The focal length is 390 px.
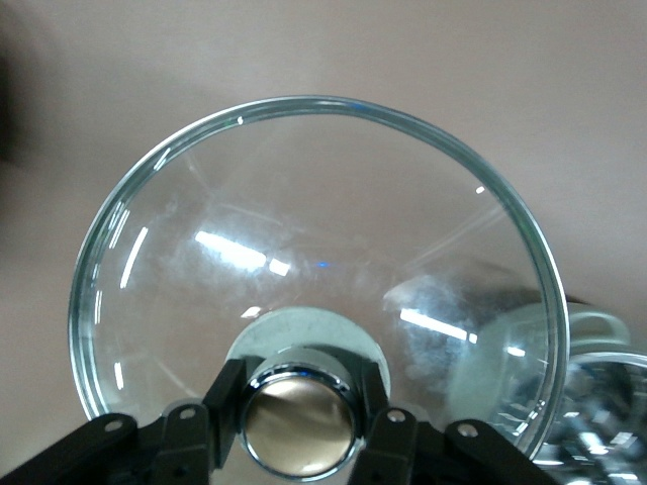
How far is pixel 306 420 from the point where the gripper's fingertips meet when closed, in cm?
3.0

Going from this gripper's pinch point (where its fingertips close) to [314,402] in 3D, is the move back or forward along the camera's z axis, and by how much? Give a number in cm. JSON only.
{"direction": "back", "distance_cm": 3.1}

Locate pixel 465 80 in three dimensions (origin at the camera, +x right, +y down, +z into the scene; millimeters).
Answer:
(156, -187, 437)

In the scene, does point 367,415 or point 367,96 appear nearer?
point 367,415

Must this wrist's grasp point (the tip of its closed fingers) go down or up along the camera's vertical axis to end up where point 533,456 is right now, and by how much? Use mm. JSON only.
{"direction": "down", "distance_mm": 42}

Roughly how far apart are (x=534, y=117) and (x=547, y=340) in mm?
341

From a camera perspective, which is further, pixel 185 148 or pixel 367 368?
pixel 185 148

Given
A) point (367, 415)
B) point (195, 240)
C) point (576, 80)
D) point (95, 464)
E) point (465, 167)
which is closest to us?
point (95, 464)

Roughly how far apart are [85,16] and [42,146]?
0.549 ft

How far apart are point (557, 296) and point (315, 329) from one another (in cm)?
11.6

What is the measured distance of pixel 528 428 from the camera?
0.19 metres

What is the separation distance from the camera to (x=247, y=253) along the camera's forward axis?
0.698ft

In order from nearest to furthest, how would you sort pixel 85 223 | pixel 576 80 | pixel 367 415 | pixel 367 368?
pixel 367 415, pixel 367 368, pixel 576 80, pixel 85 223

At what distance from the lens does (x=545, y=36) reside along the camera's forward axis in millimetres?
420

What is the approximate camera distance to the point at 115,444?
101 millimetres

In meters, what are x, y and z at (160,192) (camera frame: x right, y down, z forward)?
(-0.082, -0.027, 0.193)

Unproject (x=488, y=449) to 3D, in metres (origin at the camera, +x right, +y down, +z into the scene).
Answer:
(0.042, 0.052, 0.100)

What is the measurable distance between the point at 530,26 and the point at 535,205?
0.20 m

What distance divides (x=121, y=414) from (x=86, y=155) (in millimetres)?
485

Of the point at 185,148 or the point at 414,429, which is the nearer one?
the point at 414,429

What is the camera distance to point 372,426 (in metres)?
0.11

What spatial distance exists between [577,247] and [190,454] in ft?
1.67

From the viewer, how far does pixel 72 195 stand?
509 millimetres

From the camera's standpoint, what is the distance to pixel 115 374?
203mm

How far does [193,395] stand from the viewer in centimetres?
22.0

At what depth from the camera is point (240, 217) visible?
0.20 metres

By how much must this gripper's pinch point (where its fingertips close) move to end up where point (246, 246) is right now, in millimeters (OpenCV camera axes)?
(-32, -63, 40)
